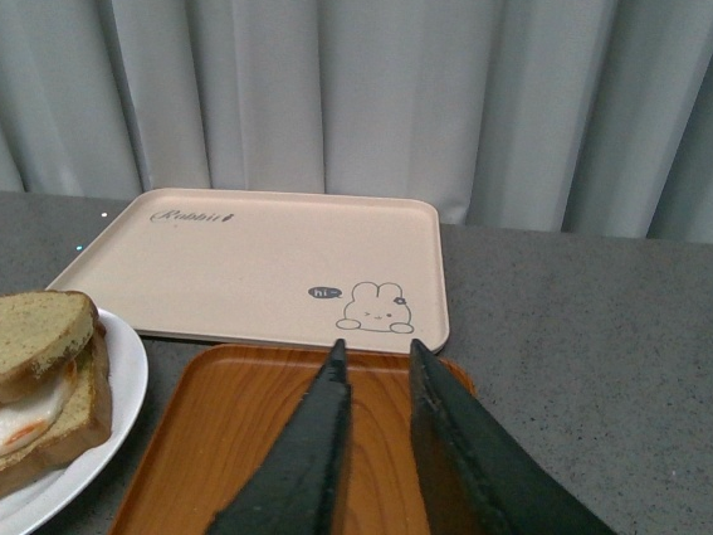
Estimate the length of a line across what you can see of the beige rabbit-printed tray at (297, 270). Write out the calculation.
Physical size ≈ 37.6 cm
Edge pixels: (79, 255), (443, 278)
Size in pixels = √((443 − 79)² + (278 − 255)²) = 365 px
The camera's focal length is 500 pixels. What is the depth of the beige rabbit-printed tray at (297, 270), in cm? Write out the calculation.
Distance from the camera = focal length × physical size / size in pixels = 500 × 37.6 / 365 = 51.5 cm
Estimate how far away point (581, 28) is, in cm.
47.7
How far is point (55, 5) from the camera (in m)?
0.527
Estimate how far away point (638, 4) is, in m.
0.484
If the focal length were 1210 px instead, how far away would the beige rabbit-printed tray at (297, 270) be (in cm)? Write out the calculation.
Distance from the camera = focal length × physical size / size in pixels = 1210 × 37.6 / 365 = 124.6 cm
